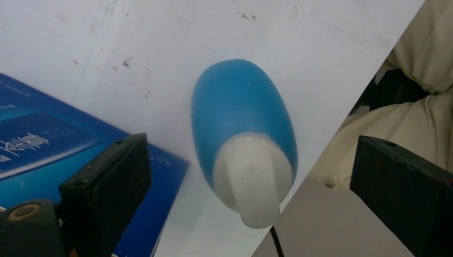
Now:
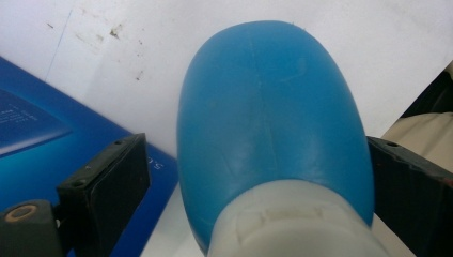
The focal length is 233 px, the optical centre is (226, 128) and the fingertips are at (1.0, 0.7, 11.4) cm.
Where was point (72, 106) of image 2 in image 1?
[97, 122]
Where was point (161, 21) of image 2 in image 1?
[163, 52]
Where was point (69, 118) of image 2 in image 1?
[98, 131]
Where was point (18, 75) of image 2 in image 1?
[53, 102]
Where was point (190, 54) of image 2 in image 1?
[188, 76]
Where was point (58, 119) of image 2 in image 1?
[90, 132]
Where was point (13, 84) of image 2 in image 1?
[52, 109]
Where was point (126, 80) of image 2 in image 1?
[137, 99]
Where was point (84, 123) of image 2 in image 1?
[110, 134]
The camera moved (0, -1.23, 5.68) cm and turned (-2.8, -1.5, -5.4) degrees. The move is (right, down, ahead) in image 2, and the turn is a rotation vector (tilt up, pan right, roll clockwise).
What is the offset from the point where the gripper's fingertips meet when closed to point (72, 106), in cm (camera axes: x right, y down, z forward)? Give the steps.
Match in image 1: (97, 122)
Lens distortion: small
Without the rotation = (97, 122) rotated by (2.8, 1.5, 5.4) degrees = (106, 99)
Parallax in x = 106 − 72 = 34 px
Pixels from centre = 106 − 226 = -120 px
Depth = (focal length × move right − pixels from centre × move ahead) ÷ parallax = (233 × 0 − (-120) × 5.68) ÷ 34 = (0 − (-681.6)) ÷ 34 = 681.6 ÷ 34 = 20.0 cm
Right of the camera ≈ -13.4 cm
Down from the camera ≈ -1.9 cm
From the fingertips = (right, down, depth) − fingertips = (-13.4, -1.9, 20.0) − (1.0, 0.7, 11.4) = (-14.4, -2.6, 8.6) cm
If I closed now, would that point be between the fingertips? no
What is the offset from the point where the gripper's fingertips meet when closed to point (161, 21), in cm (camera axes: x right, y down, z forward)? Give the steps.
Match in image 1: (163, 52)
Lens distortion: small
Without the rotation = (163, 52) rotated by (2.8, 1.5, 5.4) degrees = (176, 34)
Parallax in x = 176 − 161 = 15 px
Pixels from centre = 176 − 226 = -50 px
Depth = (focal length × move right − pixels from centre × move ahead) ÷ parallax = (233 × 0 − (-50) × 5.68) ÷ 15 = (0 − (-284)) ÷ 15 = 284 ÷ 15 = 18.9 cm
Right of the camera = (x − centre x) × depth ÷ focal length = (161 − 226) × 18.9 ÷ 233 = -5.3 cm
Down from the camera = (y − centre y) × depth ÷ focal length = (21 − 128) × 18.9 ÷ 233 = -8.7 cm
From the fingertips = (right, down, depth) − fingertips = (-5.3, -8.7, 18.9) − (1.0, 0.7, 11.4) = (-6.3, -9.4, 7.5) cm
If I closed now, would that point be between the fingertips? no
